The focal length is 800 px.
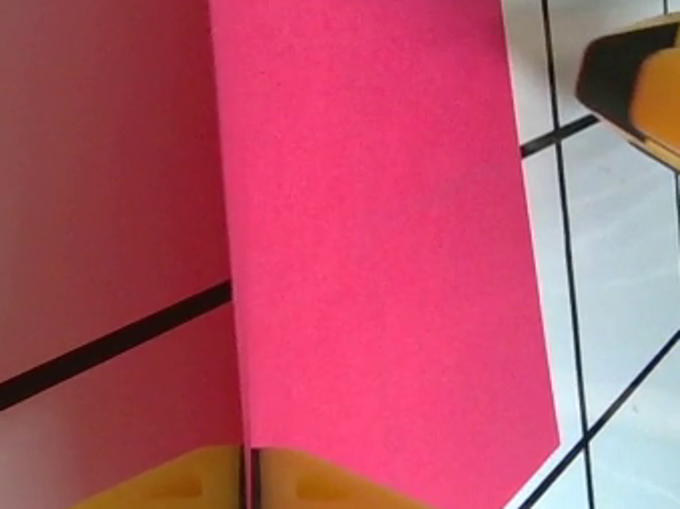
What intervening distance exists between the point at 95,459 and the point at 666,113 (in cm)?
12.0

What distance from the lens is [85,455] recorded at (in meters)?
0.123

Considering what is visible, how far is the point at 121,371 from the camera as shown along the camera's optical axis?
0.416 feet

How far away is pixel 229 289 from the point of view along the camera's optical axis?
145 millimetres

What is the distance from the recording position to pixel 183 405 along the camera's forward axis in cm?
13.8

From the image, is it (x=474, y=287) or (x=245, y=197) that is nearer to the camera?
(x=245, y=197)

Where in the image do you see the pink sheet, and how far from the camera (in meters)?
[374, 115], 0.172 meters

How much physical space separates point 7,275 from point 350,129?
0.081 m

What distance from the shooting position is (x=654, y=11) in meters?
0.300

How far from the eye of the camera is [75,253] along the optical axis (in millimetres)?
118

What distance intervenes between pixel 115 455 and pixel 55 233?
1.50 inches

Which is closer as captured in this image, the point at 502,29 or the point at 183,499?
the point at 183,499

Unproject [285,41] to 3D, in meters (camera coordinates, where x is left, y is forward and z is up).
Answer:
(0.010, 0.150, 0.041)

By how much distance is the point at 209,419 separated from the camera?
143mm

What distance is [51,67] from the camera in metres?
0.112

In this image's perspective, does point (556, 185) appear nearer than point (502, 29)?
No

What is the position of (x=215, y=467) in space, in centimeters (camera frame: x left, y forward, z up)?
(1.3, 8.5, -2.3)

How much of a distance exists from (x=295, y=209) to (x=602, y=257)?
15.4cm
